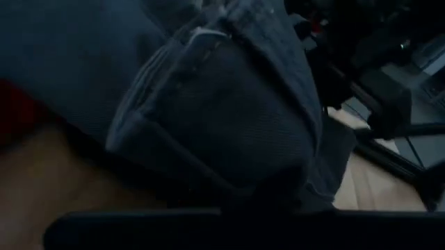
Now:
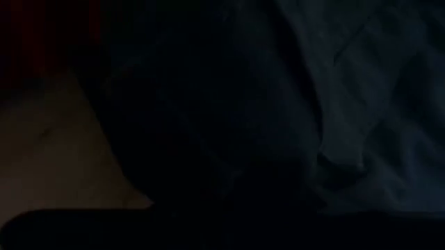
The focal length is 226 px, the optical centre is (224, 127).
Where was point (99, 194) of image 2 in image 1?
[63, 192]
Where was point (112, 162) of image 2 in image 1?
[71, 175]
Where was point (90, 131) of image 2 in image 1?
[58, 161]
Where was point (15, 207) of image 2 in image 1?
[14, 201]
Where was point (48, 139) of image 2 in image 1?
[33, 167]
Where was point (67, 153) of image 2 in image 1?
[44, 173]
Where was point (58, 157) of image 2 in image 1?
[38, 175]
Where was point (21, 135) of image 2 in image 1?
[18, 166]
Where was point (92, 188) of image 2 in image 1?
[59, 189]
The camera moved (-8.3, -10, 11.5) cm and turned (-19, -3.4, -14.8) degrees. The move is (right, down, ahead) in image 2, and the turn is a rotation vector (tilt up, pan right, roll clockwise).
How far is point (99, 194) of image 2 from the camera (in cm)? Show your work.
Same point in image 1: (63, 192)
Lens distortion: small
With the camera's turn undone = (63, 192) rotated by (19, 3.4, 14.8) degrees = (82, 76)
Shift in y = 76 - 194 = -118 px
Pixels from centre = 76 - 127 = -51 px
Depth = (focal length · move down - pixels from centre · move ahead) / shift = (226 · (-10) - (-51) · 11.5) / (-118) = (-2260 - (-586.5)) / (-118) = -1673.5 / (-118) = 14.2 cm
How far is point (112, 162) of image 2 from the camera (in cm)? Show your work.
Same point in image 1: (71, 175)
Lens distortion: small
With the camera's turn undone = (71, 175) rotated by (19, 3.4, 14.8) degrees = (91, 62)
Shift in y = 62 - 162 = -100 px
Pixels from centre = 62 - 127 = -65 px
Depth = (focal length · move down - pixels from centre · move ahead) / shift = (226 · (-10) - (-65) · 11.5) / (-100) = (-2260 - (-747.5)) / (-100) = -1512.5 / (-100) = 15.1 cm
